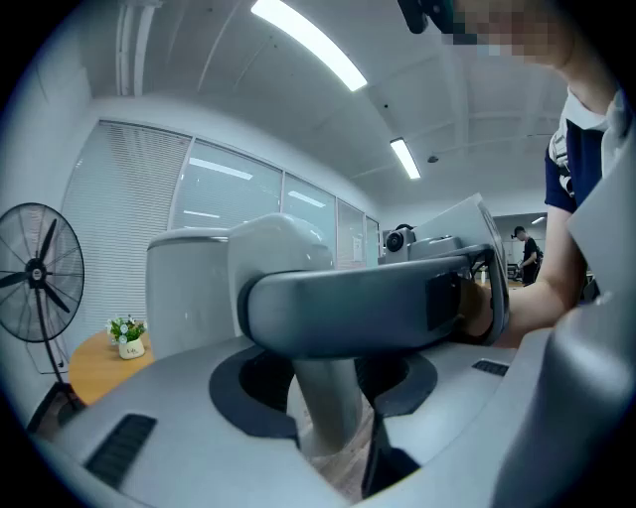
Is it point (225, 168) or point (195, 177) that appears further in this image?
point (225, 168)

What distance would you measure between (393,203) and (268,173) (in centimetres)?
331.0

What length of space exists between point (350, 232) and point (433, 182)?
8.292 feet

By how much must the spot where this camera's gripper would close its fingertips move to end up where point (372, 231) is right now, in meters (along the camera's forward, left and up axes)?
(3.443, -1.300, 0.597)

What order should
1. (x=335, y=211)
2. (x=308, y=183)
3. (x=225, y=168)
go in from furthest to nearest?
(x=335, y=211), (x=308, y=183), (x=225, y=168)

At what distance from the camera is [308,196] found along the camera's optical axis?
2046 mm

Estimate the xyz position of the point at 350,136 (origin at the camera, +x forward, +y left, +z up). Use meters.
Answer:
(2.284, -0.567, 2.134)

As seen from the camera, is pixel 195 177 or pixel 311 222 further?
pixel 311 222

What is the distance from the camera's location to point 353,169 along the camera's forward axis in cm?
295.4

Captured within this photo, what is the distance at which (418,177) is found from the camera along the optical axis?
2.379 metres

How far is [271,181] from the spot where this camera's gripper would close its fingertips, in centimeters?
184.8

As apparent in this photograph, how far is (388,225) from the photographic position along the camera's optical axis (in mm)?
3813

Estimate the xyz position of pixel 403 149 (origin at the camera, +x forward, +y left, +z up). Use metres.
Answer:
(1.763, -1.244, 1.535)

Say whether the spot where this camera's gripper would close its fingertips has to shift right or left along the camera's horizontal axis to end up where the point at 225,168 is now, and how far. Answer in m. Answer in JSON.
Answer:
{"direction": "left", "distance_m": 0.934}

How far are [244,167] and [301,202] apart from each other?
32.64 inches

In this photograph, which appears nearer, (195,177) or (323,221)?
(195,177)

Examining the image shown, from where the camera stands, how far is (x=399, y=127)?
6.487 feet

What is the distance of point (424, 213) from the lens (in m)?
3.127

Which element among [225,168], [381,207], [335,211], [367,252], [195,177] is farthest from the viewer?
[381,207]

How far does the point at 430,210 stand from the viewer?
3.030 metres

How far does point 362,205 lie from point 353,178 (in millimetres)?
639

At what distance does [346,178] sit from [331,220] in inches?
44.66

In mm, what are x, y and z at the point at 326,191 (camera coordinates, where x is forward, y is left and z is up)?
(2327, -121, 1004)

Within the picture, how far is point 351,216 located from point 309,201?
3.627 feet

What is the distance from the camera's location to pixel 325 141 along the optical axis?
7.624 ft

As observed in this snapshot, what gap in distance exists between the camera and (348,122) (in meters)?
1.967
